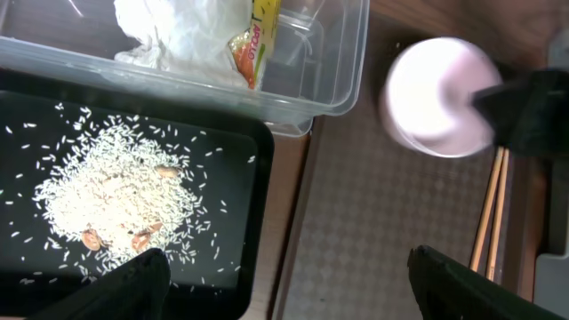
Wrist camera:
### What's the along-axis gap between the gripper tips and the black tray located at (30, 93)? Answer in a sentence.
The fingertips would come level with the black tray located at (30, 93) after a forward move of 7.6 in.

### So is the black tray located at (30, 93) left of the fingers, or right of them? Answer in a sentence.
In the photo, the black tray located at (30, 93) is found to the left of the gripper.

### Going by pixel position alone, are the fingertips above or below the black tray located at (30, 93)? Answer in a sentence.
The fingertips appear below the black tray located at (30, 93) in the camera image.

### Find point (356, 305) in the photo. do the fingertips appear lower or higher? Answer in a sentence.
The fingertips are higher in the photo.

